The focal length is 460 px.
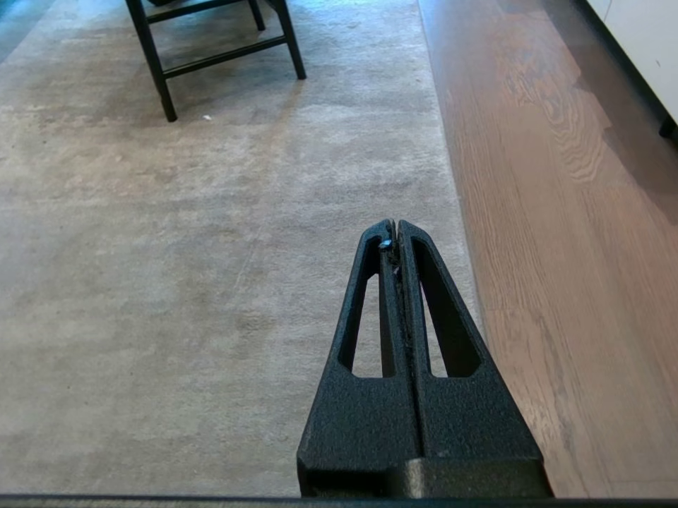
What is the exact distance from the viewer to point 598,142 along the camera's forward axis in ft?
3.598

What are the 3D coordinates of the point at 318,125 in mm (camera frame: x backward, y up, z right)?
(-1232, 344, -54)

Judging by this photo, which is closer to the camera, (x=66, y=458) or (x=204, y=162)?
(x=66, y=458)

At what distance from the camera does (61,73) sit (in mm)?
1542

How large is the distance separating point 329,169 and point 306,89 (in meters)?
0.366

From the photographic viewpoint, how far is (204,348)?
853mm

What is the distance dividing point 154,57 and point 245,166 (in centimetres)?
37.3

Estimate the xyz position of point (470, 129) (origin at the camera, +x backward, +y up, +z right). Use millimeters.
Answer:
(-1169, 322, 339)

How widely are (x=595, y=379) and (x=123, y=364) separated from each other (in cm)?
83.8

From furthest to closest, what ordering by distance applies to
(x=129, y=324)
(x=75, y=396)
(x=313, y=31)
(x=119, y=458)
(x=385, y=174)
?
1. (x=313, y=31)
2. (x=385, y=174)
3. (x=129, y=324)
4. (x=75, y=396)
5. (x=119, y=458)

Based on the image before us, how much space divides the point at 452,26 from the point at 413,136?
0.603 metres

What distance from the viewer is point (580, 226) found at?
3.089 ft

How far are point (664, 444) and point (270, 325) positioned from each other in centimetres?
67.9

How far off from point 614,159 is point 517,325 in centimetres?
54.0

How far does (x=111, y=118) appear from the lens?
4.424 ft

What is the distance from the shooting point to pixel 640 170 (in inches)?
40.41

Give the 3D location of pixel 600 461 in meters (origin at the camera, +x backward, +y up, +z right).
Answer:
(-0.667, -0.316, 0.398)

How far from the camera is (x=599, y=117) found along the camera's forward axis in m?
1.157

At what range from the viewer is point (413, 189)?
1053 millimetres

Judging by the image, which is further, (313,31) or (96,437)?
(313,31)

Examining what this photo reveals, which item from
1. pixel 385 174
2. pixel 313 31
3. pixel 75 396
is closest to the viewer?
pixel 75 396

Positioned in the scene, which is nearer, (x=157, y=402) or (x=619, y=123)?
(x=157, y=402)

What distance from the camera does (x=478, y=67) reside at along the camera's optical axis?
134.7 centimetres
